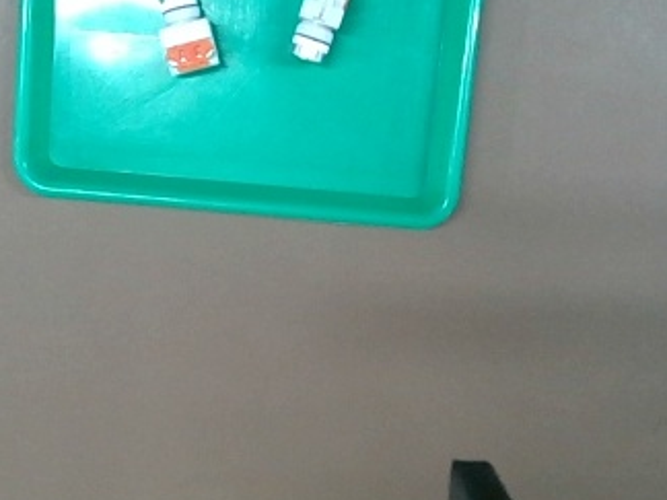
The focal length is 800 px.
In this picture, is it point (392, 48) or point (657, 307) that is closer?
point (392, 48)

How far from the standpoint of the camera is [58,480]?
2.165 feet

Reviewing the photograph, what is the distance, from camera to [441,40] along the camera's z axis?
60.9 cm

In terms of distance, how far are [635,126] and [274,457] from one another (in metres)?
0.393

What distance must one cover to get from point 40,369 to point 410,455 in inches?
12.35

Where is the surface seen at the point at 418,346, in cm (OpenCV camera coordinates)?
(6.8, 7.8, 66.1)

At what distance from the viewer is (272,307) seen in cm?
64.4

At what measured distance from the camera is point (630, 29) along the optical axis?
62.2 cm

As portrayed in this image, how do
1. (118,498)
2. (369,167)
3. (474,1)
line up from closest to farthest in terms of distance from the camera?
(474,1), (369,167), (118,498)

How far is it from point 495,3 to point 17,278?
1.413 feet

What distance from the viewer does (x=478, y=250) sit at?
648 mm

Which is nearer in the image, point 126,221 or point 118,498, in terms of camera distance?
point 126,221

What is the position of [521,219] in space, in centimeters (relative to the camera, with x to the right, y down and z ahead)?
(14.8, -2.5, 64.6)

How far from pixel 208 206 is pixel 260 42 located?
132mm

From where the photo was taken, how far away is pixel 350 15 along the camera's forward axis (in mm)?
603

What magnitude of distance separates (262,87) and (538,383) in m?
0.330

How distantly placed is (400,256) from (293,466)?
198 millimetres

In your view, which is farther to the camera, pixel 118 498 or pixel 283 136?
pixel 118 498

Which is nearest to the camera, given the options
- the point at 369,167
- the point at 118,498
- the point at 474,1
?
the point at 474,1

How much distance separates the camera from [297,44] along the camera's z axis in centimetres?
57.1

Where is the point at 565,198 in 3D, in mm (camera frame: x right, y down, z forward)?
(182, -41, 645)

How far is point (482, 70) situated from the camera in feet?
2.030

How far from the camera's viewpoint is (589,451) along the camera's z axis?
0.693 meters
